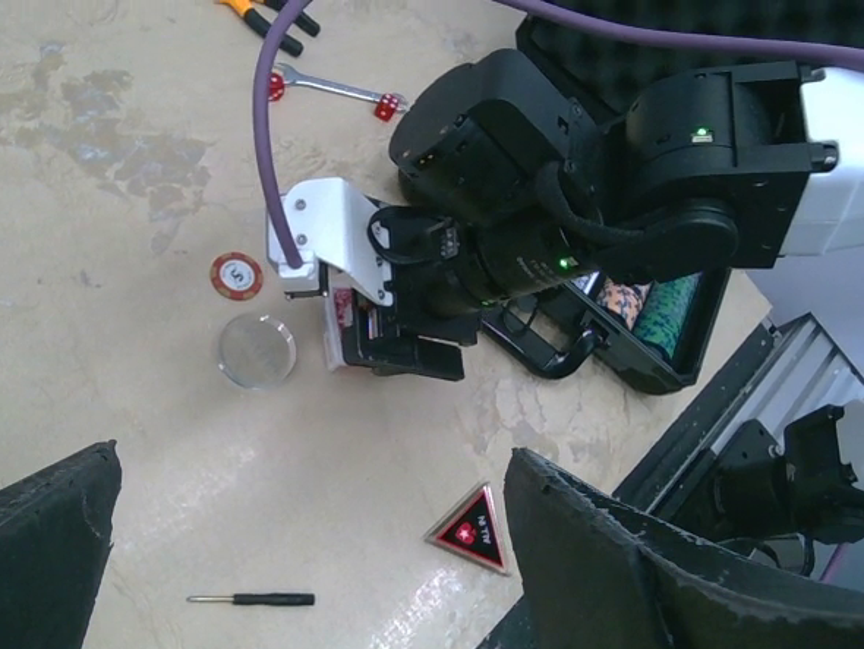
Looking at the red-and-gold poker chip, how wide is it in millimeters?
Best guess: 40 millimeters.
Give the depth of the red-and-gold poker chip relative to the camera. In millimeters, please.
About 480 millimeters from the camera.
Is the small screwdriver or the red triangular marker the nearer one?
The small screwdriver is nearer.
